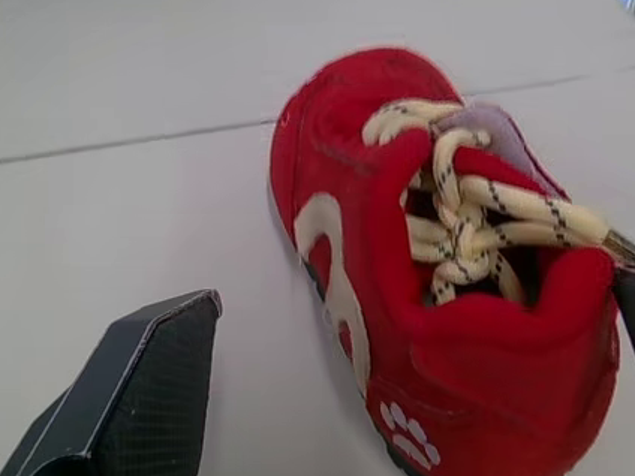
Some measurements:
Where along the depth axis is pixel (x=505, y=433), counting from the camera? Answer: approx. 3.8 inches
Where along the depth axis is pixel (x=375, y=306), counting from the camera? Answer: approx. 4.1 inches
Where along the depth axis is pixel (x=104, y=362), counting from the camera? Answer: approx. 2.8 inches
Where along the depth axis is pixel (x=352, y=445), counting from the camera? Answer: approx. 5.4 inches
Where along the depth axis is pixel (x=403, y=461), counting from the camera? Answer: approx. 4.7 inches
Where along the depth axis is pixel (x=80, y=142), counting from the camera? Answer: approx. 9.4 inches
